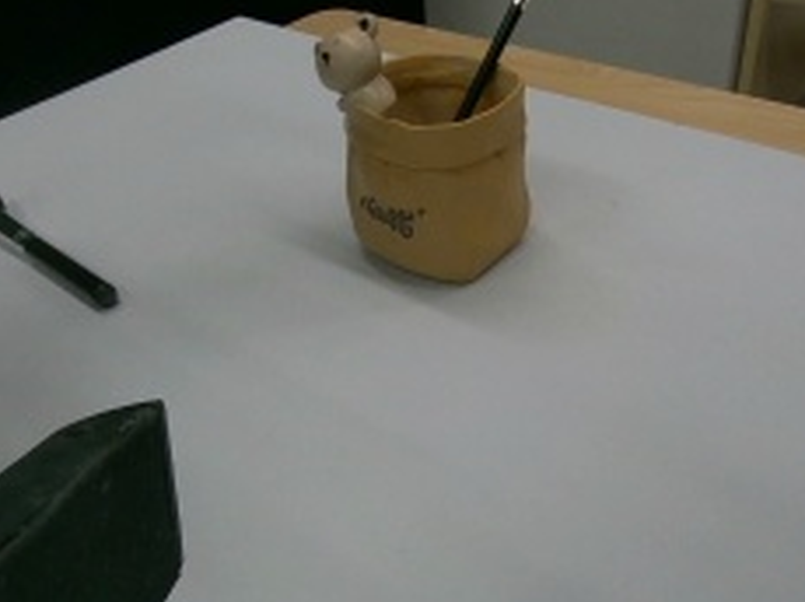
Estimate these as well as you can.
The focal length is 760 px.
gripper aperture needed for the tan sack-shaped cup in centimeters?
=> 7.6
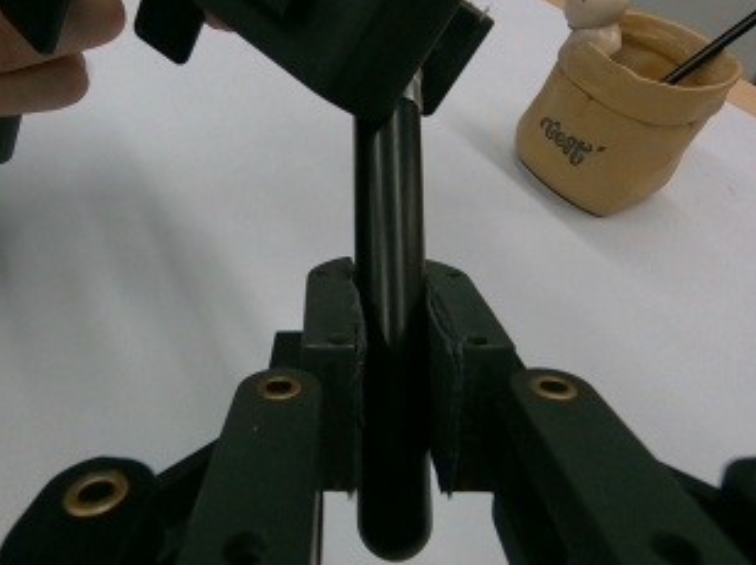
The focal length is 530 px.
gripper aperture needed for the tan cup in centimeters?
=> 7.5
